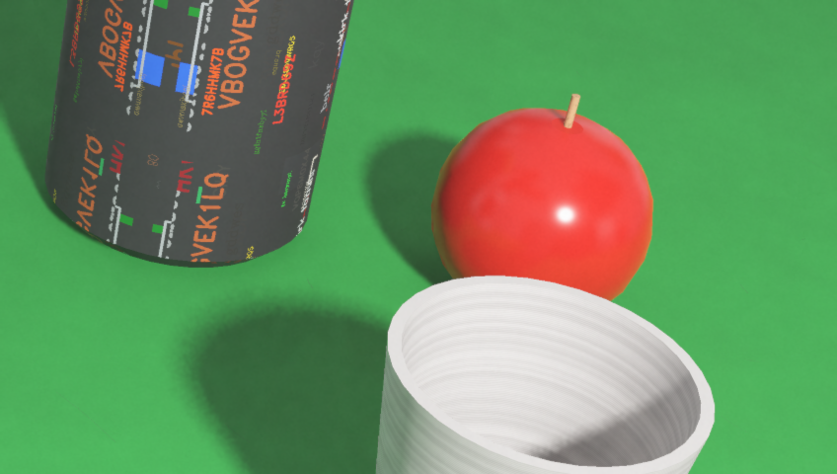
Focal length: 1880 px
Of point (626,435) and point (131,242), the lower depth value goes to point (626,435).
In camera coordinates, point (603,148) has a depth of 54.8 cm.
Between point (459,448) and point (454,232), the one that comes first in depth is point (459,448).
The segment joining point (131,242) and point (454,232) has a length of 9.4 cm.
